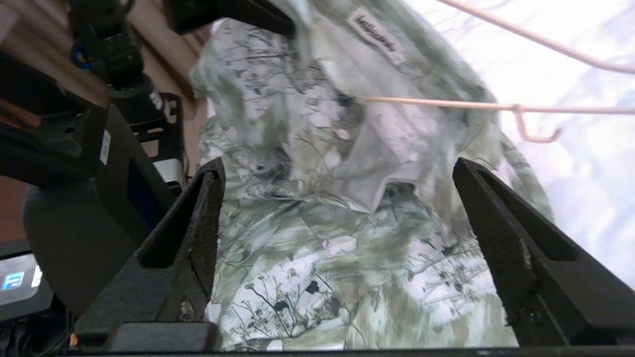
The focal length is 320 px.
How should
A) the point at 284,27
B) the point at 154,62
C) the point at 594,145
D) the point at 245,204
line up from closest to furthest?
the point at 284,27 → the point at 594,145 → the point at 245,204 → the point at 154,62

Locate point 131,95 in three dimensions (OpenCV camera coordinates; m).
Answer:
(-0.327, -0.147, 0.560)

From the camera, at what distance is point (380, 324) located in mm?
317

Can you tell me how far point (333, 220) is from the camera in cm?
40.1

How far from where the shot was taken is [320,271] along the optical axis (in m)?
0.368

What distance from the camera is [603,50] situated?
0.385 meters

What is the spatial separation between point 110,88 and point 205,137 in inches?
6.91

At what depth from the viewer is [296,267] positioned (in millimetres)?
382

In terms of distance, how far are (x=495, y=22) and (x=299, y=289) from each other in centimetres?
47.9

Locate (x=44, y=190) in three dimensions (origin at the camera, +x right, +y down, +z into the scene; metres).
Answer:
(-0.224, 0.010, 0.261)

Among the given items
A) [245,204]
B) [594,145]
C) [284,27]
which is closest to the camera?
[284,27]

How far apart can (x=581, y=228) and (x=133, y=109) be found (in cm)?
67.2

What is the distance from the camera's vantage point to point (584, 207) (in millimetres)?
304

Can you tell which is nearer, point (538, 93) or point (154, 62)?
point (538, 93)

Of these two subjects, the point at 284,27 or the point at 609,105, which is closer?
the point at 284,27

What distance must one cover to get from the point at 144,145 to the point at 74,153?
0.349 meters

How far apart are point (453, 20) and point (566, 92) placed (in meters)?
0.228

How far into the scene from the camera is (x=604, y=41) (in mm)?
390

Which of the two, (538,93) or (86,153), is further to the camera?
(538,93)

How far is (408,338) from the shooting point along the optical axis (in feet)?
1.005

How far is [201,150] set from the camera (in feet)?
1.954

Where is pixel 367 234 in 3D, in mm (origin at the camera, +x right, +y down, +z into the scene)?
(59, 65, 373)

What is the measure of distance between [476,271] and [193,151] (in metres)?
0.513
